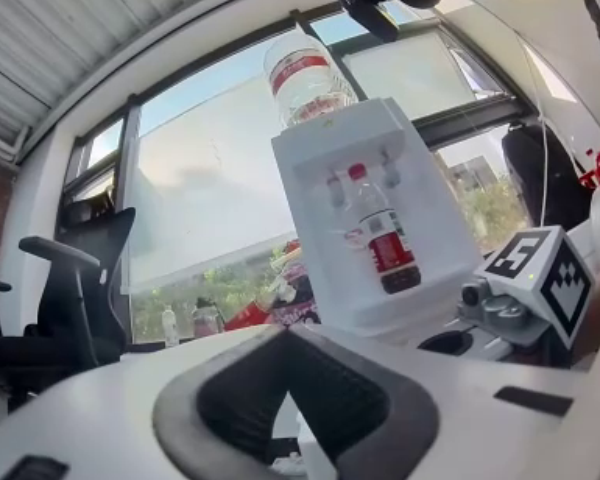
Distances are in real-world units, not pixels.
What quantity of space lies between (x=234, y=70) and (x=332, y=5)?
3.292 feet

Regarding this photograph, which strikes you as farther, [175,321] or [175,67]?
[175,67]

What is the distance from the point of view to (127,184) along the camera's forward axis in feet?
4.634

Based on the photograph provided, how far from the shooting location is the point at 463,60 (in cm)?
107.4

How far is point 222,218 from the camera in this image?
3.928ft

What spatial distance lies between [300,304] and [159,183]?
1.242 metres

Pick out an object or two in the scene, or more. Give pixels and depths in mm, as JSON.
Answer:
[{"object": "dispenser", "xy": [332, 225], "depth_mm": 422}]

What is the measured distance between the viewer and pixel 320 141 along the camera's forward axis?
447mm

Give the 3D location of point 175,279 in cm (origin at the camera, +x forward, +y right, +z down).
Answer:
(118.8, -67.6, 23.1)

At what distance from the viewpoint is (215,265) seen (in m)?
1.148

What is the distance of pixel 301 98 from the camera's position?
1.794 ft

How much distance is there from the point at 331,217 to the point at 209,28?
1979 mm

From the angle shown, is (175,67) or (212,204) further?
(175,67)

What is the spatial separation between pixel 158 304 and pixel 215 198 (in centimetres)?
68.8

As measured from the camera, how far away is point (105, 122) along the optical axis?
68.07 inches

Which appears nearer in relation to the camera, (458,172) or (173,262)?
(458,172)

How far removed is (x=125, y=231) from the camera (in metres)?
0.802

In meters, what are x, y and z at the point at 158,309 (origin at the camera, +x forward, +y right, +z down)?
(1.176, -0.783, 0.408)
